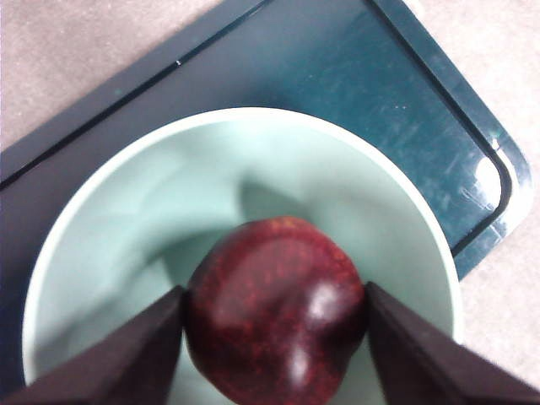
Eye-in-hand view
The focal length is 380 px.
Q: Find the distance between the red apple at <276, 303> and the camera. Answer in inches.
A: 3.8
